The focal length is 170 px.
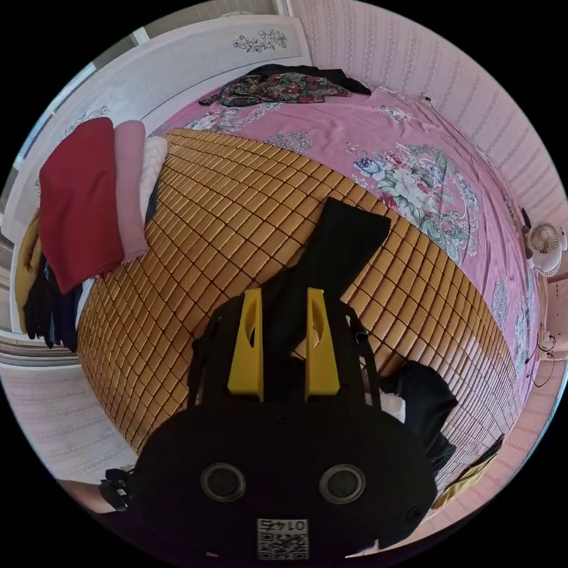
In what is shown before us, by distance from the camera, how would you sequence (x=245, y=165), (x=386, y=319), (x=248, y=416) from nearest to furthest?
(x=248, y=416)
(x=386, y=319)
(x=245, y=165)

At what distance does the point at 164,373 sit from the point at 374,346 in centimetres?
32.1

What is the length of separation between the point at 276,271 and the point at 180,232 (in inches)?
7.41

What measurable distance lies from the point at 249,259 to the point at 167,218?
200 millimetres

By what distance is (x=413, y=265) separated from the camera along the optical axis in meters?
0.209

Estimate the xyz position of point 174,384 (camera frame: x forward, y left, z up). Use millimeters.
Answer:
(201, 174, -151)

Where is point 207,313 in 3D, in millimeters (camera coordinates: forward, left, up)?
(216, 108, -34)

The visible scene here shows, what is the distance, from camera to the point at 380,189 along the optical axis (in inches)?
9.27

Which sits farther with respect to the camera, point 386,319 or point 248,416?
point 386,319

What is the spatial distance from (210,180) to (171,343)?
29.7 centimetres

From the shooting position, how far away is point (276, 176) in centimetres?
24.7

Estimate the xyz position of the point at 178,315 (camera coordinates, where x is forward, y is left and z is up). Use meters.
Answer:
(0.218, 0.159, -0.040)

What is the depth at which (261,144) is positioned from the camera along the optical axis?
26.9cm

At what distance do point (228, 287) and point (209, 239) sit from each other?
0.086 meters

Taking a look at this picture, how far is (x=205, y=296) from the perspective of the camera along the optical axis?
0.219 meters

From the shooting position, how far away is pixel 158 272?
23.4 cm

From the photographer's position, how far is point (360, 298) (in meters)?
0.207

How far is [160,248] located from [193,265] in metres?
0.093

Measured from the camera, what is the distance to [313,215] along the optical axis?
0.754 feet

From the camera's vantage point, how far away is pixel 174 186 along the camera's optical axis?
269 mm

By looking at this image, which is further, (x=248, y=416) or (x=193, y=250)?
(x=193, y=250)

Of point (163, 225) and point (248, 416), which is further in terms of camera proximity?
point (163, 225)

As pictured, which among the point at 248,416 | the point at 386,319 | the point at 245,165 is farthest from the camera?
the point at 245,165
